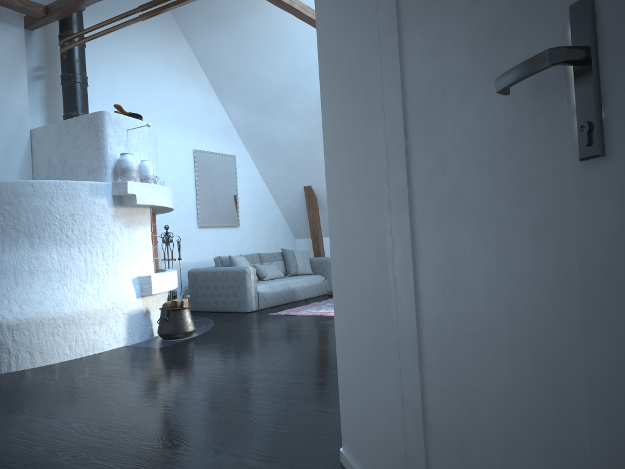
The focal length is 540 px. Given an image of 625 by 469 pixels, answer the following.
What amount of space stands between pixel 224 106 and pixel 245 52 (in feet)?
3.76

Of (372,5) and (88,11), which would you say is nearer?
(372,5)

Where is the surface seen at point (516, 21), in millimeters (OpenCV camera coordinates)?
(336, -350, 890)

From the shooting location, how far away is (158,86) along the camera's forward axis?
7785 mm

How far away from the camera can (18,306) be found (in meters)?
4.45

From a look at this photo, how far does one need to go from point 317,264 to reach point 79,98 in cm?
454

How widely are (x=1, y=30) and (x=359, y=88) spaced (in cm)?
551

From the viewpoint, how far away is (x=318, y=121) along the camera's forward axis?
27.7 ft

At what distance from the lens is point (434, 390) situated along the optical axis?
129 centimetres

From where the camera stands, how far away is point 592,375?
0.75 m

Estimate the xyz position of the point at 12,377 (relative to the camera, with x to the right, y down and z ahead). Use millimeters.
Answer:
(-2288, 1092, 4128)

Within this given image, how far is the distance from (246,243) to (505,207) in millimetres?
8435

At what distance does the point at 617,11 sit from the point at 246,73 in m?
8.08

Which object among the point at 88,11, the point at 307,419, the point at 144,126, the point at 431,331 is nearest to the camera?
the point at 431,331

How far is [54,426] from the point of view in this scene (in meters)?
2.88

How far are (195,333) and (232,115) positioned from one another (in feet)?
14.5

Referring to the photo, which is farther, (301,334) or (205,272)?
(205,272)

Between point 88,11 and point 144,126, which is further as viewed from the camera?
point 88,11

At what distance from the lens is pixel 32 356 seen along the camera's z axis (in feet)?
14.6

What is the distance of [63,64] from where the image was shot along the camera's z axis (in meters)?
6.09

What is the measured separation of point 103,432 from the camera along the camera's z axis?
2726 mm

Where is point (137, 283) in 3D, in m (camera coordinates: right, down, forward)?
(-1.78, 0.50, 5.50)

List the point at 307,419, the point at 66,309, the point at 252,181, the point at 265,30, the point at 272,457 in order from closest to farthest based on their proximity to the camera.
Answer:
the point at 272,457, the point at 307,419, the point at 66,309, the point at 265,30, the point at 252,181
